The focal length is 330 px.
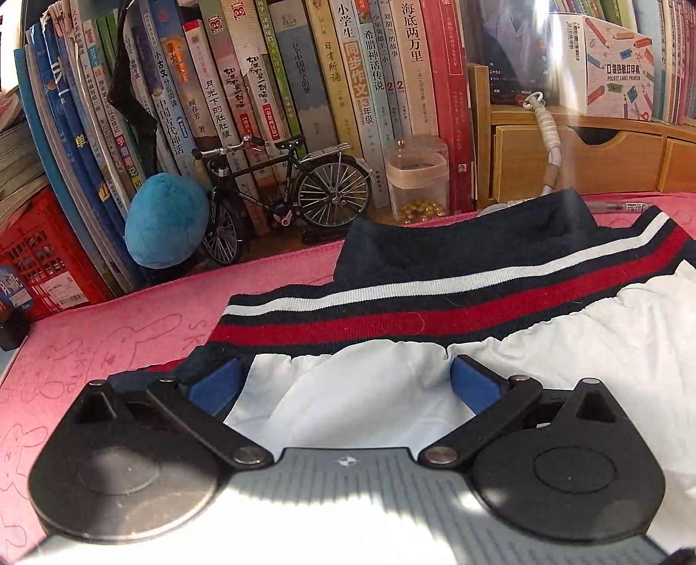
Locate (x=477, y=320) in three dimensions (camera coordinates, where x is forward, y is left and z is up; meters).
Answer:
(0.148, -0.063, -0.019)

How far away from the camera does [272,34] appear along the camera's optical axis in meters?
0.194

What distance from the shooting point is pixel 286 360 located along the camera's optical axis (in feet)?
0.485

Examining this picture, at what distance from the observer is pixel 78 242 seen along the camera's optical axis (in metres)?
0.229

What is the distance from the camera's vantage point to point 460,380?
0.121m

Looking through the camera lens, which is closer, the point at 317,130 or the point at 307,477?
the point at 307,477

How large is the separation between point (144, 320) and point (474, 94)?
1.066ft

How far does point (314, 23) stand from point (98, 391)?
27.5 centimetres

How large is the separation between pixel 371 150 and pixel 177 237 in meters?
0.173

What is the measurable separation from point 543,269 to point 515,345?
0.054 metres

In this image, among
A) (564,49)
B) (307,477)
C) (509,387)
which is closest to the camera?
(307,477)

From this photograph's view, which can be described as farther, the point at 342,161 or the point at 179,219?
the point at 342,161

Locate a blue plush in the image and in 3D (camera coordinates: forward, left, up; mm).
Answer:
[165,222], at (211, 133, 44)

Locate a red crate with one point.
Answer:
[39, 261]

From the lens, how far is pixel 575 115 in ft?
0.665

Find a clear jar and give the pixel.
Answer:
[418,178]

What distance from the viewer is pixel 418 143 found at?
0.799 feet

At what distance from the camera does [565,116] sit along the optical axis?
205 millimetres

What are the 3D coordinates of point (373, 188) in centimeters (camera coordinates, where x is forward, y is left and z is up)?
(27.2, -2.3, 8.0)

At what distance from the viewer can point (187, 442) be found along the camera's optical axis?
0.060 metres

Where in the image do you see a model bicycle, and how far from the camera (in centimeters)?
[283,191], 26.4 centimeters
